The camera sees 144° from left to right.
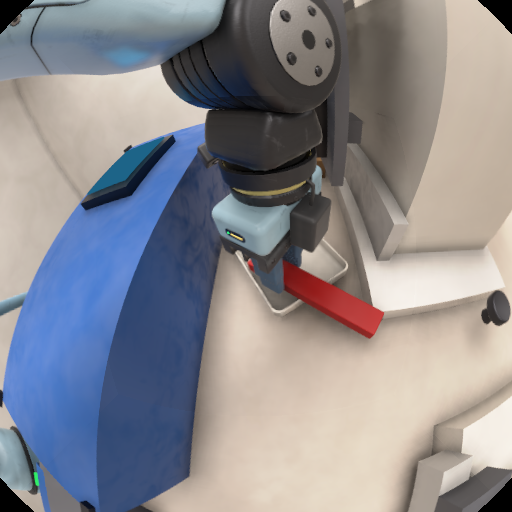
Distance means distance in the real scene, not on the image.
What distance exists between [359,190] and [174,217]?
10.56 inches

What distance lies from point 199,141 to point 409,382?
0.442 meters

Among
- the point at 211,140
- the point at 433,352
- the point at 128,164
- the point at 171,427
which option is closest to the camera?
the point at 211,140

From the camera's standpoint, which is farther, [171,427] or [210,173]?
[210,173]

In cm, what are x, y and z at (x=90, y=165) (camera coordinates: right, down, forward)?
(-128.4, -70.2, 110.4)

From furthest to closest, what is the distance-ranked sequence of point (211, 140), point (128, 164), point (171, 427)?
point (128, 164) > point (171, 427) > point (211, 140)

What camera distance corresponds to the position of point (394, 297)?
204 mm

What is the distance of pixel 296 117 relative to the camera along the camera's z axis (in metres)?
0.088

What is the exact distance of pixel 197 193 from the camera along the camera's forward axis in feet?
0.818

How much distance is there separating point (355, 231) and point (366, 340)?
15.3 centimetres

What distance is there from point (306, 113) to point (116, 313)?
0.175 metres

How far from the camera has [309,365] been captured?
0.208m

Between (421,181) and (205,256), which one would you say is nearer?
(421,181)

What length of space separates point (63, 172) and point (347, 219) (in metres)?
2.105

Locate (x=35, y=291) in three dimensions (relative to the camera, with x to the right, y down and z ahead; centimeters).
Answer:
(-29.2, 4.7, 15.3)

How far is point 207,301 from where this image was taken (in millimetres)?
269

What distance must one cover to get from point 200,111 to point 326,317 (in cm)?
113.9

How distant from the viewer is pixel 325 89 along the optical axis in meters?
0.078

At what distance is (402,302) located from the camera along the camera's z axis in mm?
198

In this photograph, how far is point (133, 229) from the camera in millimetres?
168

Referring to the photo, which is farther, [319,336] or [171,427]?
[319,336]

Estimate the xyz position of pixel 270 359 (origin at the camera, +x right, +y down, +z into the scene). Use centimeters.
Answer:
(1.7, 12.3, 22.0)

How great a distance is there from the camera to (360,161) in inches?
10.24
